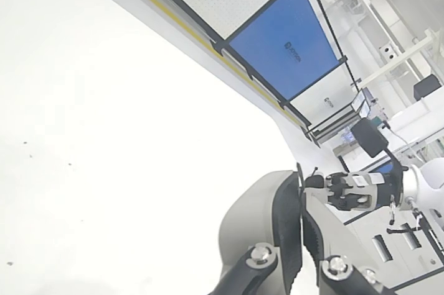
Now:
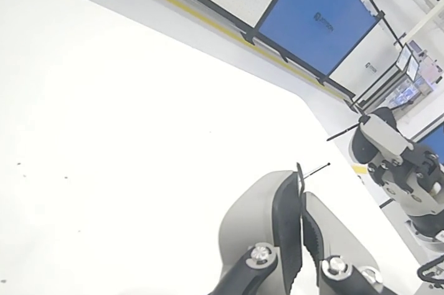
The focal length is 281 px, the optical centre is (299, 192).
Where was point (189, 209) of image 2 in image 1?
[177, 213]
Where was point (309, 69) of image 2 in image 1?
[272, 91]
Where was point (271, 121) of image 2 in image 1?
[248, 138]
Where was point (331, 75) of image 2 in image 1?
[292, 101]
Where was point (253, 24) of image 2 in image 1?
[224, 36]
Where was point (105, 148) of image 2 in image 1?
[104, 140]
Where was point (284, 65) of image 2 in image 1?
[249, 82]
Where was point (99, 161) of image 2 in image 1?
[99, 152]
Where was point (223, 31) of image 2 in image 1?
[193, 35]
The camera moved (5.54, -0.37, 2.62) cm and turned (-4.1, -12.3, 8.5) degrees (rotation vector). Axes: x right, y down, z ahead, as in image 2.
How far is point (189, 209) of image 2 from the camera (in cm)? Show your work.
Match in image 1: (177, 213)
Lens distortion: small
With the camera's turn undone = (177, 213) rotated by (4.1, 12.3, -8.5) degrees = (246, 204)
Disparity in x = 246 - 189 = 57 px
Pixels from centre = 246 - 299 = -53 px
Depth = (focal length * move right - pixels from centre * move ahead) / disparity = (281 * 5.54 - (-53) * 2.62) / 57 = (1556.74 - (-138.86)) / 57 = 1695.6 / 57 = 29.7 cm
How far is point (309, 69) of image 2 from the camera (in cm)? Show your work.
Match in image 1: (272, 91)
Lens distortion: small
With the camera's turn undone = (272, 91) rotated by (4.1, 12.3, -8.5) degrees = (316, 69)
Disparity in x = 316 - 309 = 7 px, too small to triangulate
Estimated depth: about 310.3 cm
